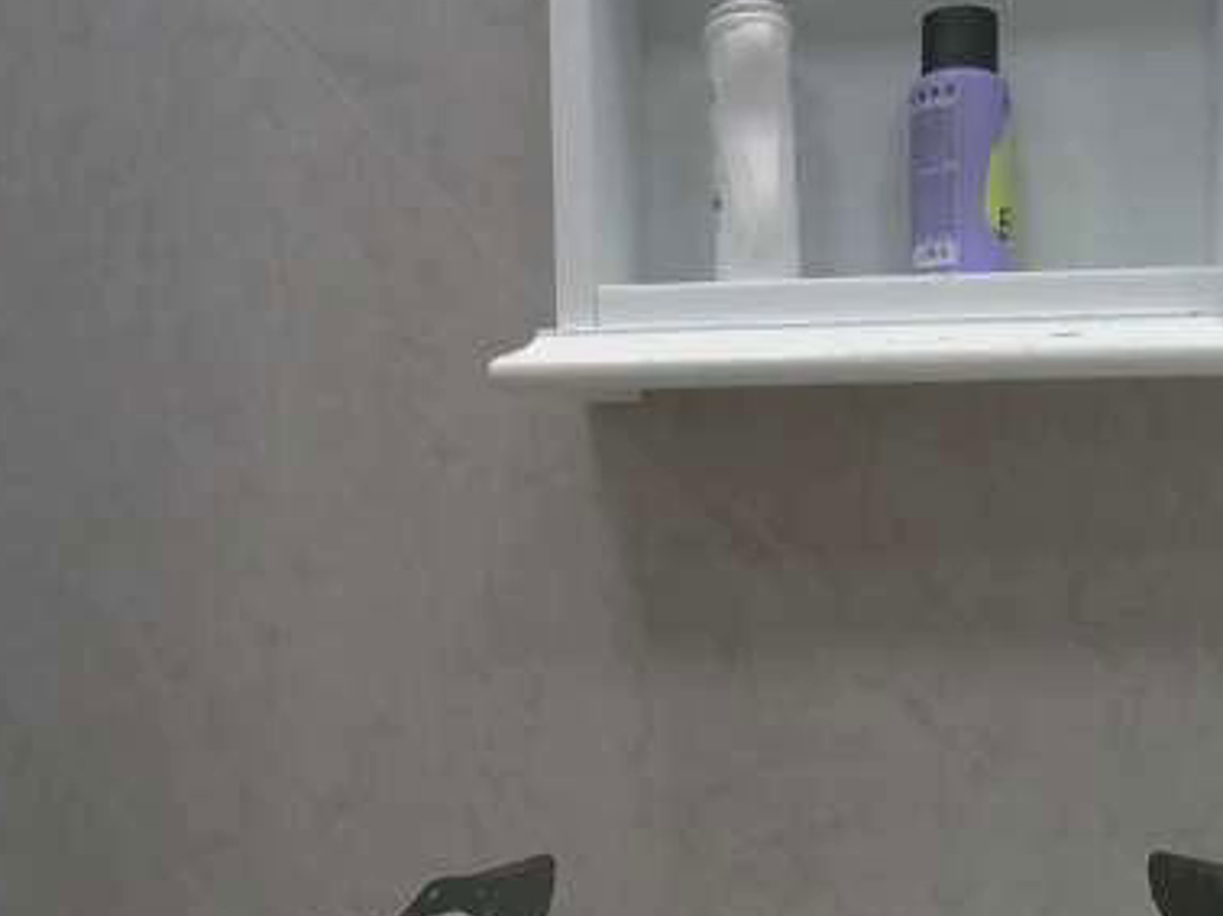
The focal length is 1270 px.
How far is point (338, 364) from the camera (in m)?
0.66
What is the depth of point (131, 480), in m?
0.68
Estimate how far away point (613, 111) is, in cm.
55.8
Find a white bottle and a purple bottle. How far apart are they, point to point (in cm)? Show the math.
White bottle: pixel (755, 111), depth ≈ 54.3 cm
Purple bottle: pixel (959, 137), depth ≈ 54.7 cm
Offset in the image plane ≈ 8.8 cm
Depth offset = 54.7 - 54.3 = 0.4 cm
Distance = √(offset in the image plane² + depth offset²) = √(8.8² + 0.4²) = 8.8 cm
